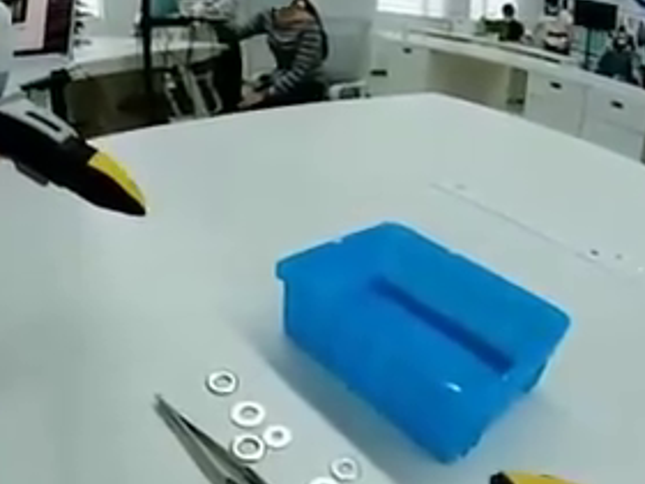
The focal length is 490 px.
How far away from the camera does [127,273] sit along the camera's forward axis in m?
0.390

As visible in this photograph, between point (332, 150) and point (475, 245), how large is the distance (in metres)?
0.313

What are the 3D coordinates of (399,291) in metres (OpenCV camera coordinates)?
(0.063, 0.040, 0.391)

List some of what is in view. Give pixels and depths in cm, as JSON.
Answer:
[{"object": "washers", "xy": [272, 434], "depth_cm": 25.6}]

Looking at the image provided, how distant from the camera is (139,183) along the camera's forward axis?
0.573 meters

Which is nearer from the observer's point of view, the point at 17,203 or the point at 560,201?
the point at 17,203

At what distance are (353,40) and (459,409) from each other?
8.596ft

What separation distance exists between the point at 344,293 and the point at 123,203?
6.99 inches

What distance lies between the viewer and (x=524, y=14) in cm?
603.8

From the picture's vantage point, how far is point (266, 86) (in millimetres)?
2324

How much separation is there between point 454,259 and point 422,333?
0.058 metres

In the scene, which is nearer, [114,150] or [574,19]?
[114,150]

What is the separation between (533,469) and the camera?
241 millimetres

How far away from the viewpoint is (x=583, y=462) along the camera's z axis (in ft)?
0.798

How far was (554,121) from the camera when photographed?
8.210 ft

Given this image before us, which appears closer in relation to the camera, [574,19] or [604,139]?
[604,139]

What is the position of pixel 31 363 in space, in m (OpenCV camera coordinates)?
(-0.193, 0.082, 0.277)

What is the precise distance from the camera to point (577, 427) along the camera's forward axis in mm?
269
